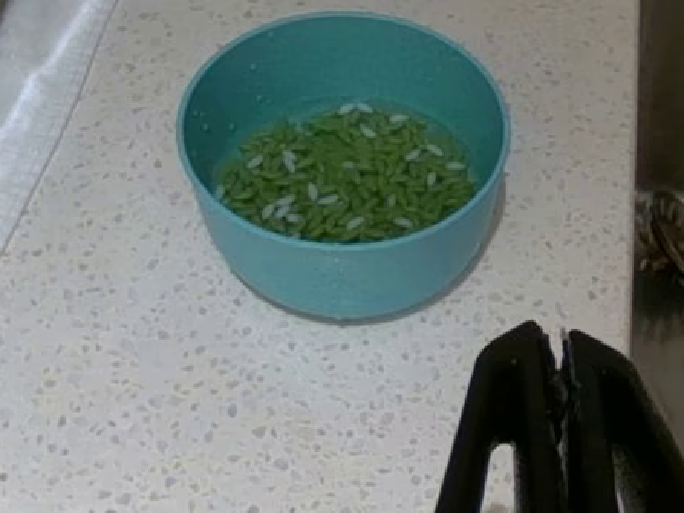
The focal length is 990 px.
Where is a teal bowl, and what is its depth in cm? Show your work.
Pixel: (325, 60)
Edges: (342, 13), (342, 319)
Size in pixels = 319 − 13 = 306 px
Physical size ≈ 10.6 cm
Distance from the camera = focal length × physical size ÷ size in pixels = 990 × 10.6 ÷ 306 = 34.3 cm
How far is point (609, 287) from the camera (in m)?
0.36
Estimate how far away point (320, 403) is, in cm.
32.9
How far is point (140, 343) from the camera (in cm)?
33.8
